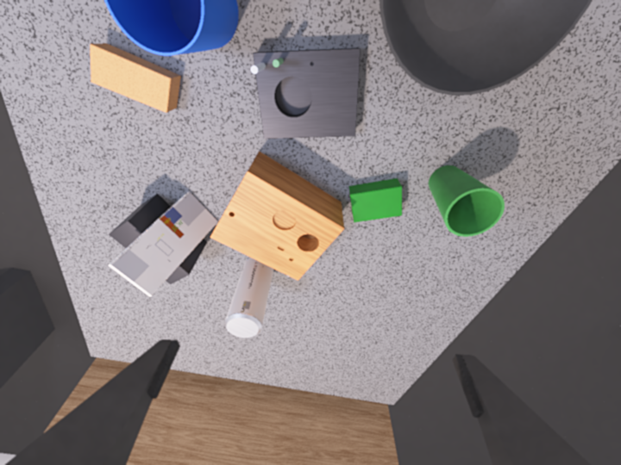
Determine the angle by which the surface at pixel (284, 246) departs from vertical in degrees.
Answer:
85°
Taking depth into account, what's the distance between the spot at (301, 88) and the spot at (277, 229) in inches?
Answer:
6.9 inches
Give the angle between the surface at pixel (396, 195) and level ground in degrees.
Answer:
0°
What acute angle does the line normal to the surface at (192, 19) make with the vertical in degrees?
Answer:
0°
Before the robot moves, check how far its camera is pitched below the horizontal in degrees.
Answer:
55°
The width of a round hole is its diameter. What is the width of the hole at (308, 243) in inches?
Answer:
1.2 inches
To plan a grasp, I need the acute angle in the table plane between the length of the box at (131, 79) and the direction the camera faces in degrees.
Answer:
70°
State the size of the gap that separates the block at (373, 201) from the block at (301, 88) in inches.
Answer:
3.1 inches
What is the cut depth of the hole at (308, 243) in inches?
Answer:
1.2 inches
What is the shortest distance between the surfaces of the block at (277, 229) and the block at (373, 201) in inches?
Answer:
0.6 inches
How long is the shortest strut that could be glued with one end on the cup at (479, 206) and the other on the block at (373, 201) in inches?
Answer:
1.6 inches
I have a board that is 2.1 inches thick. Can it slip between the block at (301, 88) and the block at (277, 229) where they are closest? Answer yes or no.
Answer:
no
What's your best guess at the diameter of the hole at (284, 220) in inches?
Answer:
1.2 inches
